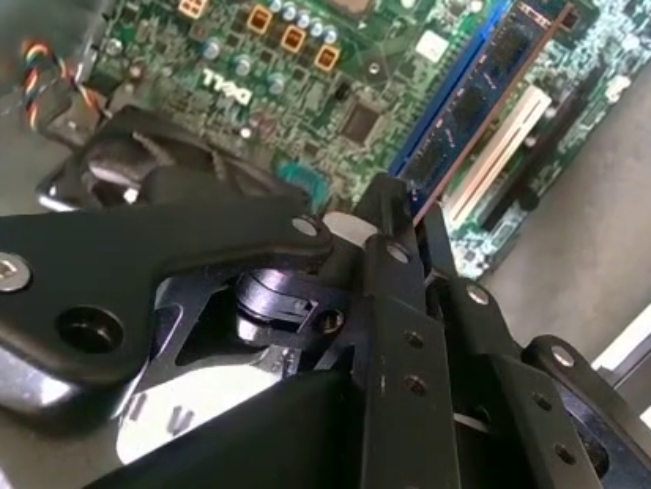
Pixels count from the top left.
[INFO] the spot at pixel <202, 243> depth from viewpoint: 9.5 centimetres
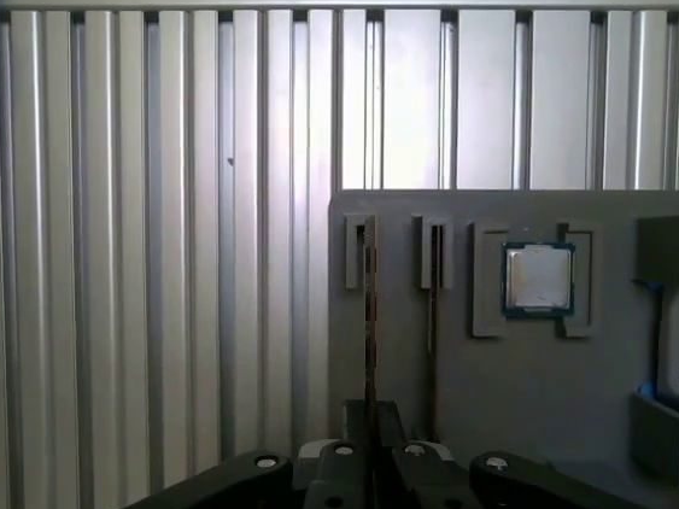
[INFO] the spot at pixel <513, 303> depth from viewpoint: 23.8 centimetres
